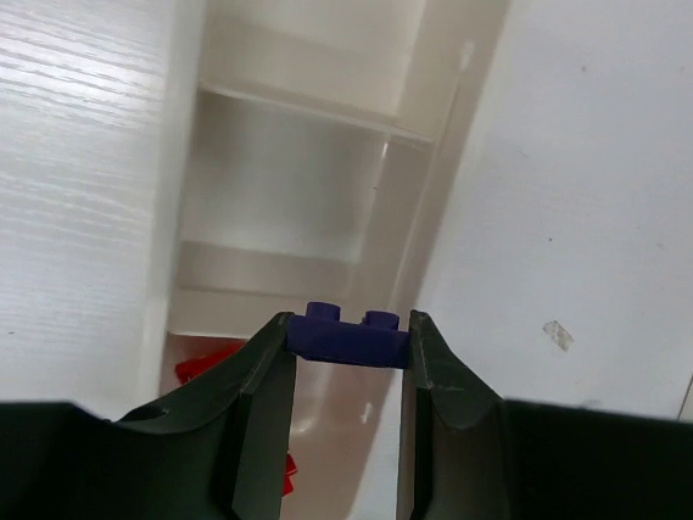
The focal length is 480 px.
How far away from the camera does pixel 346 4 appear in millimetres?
186

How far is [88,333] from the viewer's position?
0.688 ft

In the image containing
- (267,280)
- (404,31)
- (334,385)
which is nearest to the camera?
(404,31)

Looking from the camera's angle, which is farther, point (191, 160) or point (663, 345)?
point (663, 345)

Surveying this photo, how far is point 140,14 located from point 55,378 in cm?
15.7

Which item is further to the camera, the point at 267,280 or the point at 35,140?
the point at 267,280

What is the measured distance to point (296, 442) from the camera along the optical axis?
0.366 feet

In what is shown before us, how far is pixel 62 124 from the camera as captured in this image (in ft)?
0.583

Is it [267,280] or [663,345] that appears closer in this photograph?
[267,280]

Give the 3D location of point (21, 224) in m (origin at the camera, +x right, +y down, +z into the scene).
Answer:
(-0.126, -0.014, 0.186)

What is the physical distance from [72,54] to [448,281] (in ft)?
0.629

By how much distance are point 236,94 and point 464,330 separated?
6.81 inches

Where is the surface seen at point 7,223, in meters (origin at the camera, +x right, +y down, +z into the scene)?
(-0.130, -0.014, 0.185)

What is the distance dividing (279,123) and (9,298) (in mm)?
131

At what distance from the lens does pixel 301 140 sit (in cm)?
20.1

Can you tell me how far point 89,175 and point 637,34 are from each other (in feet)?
0.839

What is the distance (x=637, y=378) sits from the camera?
333 mm

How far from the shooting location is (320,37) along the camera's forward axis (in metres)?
0.188

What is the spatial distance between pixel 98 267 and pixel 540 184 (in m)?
0.213

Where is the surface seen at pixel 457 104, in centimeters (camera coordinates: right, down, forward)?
(3.8, -5.3, 16.3)

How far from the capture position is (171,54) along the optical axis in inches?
7.03

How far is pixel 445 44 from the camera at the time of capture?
17.8 centimetres

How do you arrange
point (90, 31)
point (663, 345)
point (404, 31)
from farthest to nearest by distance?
1. point (663, 345)
2. point (404, 31)
3. point (90, 31)
